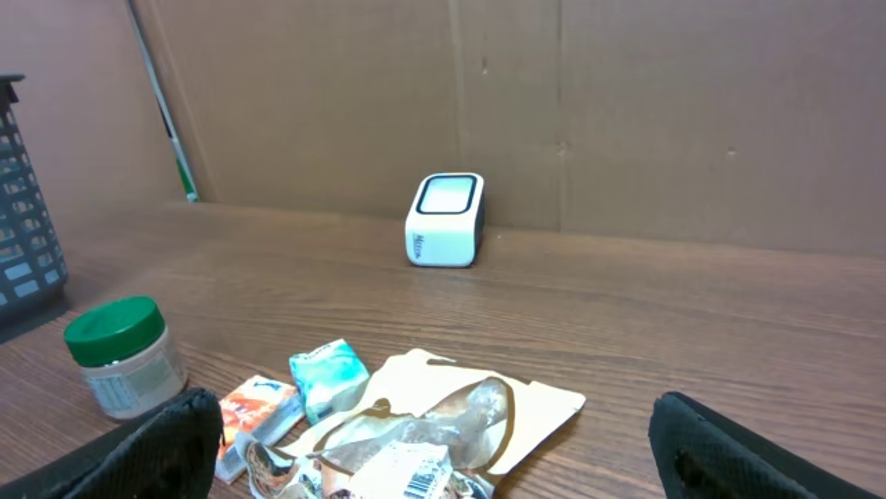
[INFO] forward end effector travel left to the green-lidded container near (121,345): 21.1 centimetres
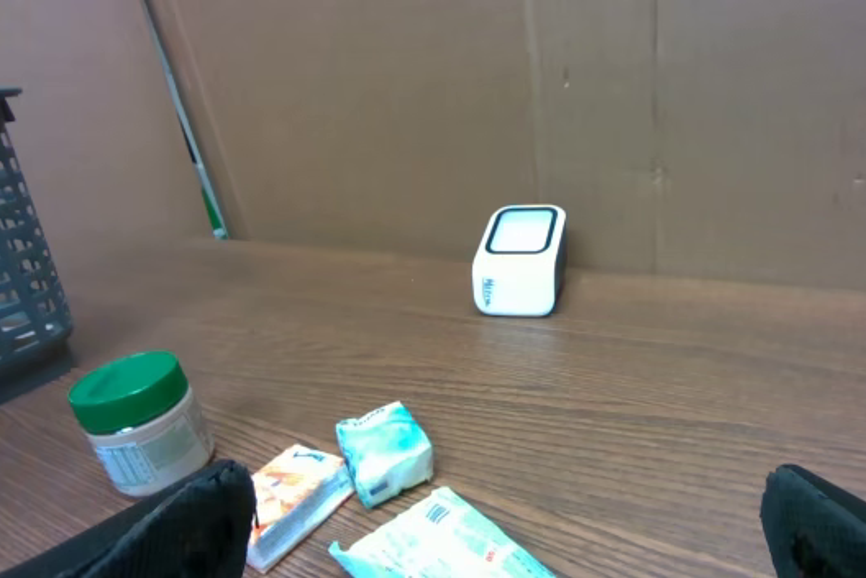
[INFO] forward end effector travel left to the green-lidded container near (132,399): 21.2 centimetres
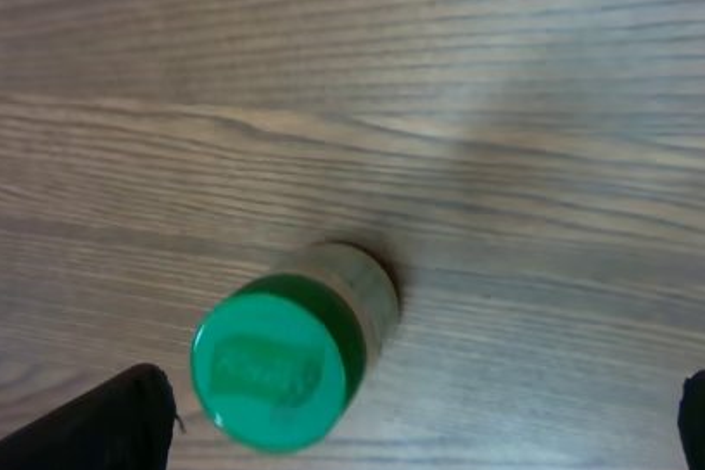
[INFO] forward end effector travel left to the green ribbed lid: 9.4 centimetres
